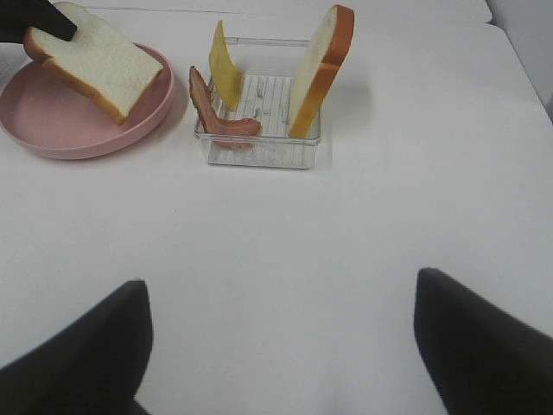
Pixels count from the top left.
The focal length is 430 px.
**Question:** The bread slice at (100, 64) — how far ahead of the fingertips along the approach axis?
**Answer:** Roughly 400 millimeters ahead of the tips.

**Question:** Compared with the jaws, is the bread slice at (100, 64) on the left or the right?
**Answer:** Left.

